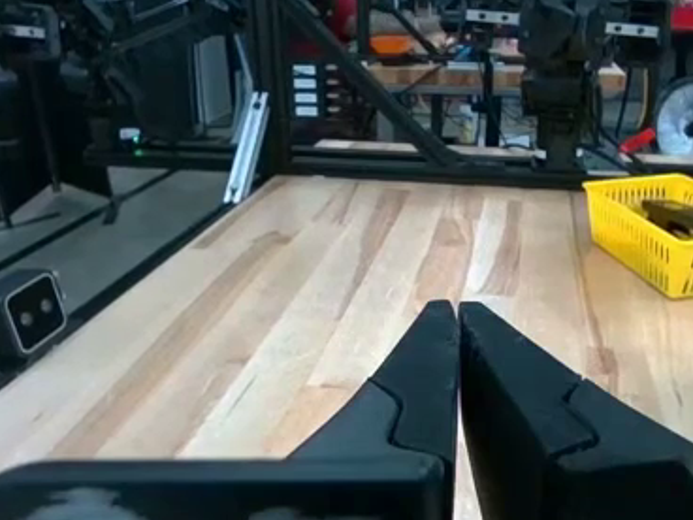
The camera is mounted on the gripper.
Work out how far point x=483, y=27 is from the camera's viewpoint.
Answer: 54.1 centimeters
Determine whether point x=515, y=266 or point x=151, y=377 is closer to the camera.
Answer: point x=151, y=377
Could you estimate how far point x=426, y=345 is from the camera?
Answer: 8.6 centimeters
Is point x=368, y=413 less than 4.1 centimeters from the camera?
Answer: no
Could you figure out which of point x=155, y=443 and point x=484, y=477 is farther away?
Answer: point x=155, y=443
